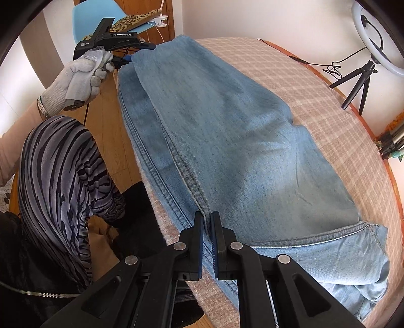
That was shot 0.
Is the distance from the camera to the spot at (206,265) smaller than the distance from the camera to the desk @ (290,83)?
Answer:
Yes
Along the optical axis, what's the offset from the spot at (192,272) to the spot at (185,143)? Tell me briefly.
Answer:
12.9 cm behind.
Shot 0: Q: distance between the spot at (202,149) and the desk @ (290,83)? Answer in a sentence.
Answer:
My estimate is 30.7 cm.
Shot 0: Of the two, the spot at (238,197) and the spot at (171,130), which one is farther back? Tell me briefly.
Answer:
Probably the spot at (171,130).
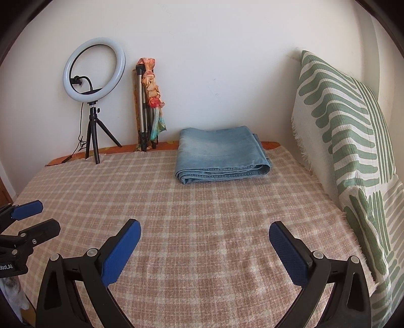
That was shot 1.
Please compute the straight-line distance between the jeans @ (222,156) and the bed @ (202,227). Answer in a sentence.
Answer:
They're about 21.3 cm apart.
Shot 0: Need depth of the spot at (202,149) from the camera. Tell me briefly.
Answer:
Depth: 18.9 cm.
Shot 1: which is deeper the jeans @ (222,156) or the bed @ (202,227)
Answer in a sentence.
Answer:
The jeans are farther.
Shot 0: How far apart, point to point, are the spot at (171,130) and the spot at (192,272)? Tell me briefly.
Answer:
roughly 17.7 cm
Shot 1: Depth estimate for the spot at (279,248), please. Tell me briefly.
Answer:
Around 8.5 cm.
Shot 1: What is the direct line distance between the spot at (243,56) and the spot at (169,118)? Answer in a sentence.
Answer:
They're about 35.6 cm apart.
